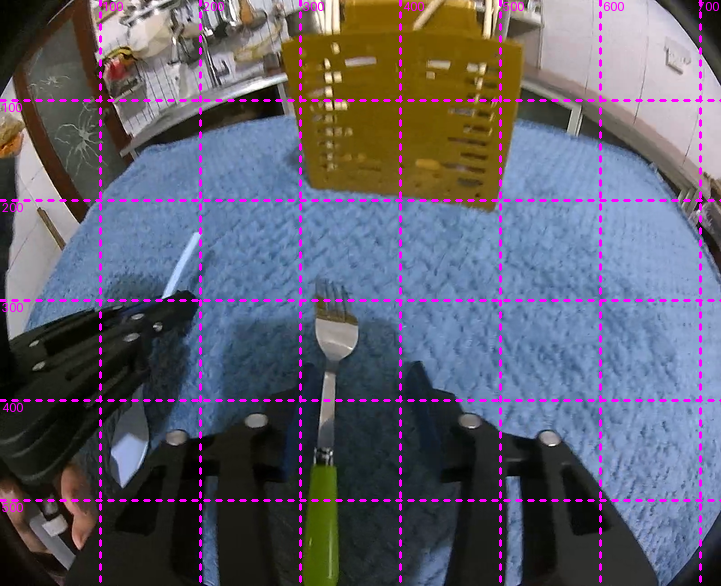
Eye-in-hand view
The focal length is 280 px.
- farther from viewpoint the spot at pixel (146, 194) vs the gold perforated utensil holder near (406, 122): The spot at pixel (146, 194).
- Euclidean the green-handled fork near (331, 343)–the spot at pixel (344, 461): 5.6cm.
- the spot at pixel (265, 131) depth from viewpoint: 31.3cm.
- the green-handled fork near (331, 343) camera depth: 13.1cm.
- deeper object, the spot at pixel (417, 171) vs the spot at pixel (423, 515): The spot at pixel (417, 171).
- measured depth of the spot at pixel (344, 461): 10.2cm.
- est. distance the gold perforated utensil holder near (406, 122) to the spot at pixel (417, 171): 3.7cm.
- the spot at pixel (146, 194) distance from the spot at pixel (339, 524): 40.6cm.
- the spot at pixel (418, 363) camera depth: 11.4cm.
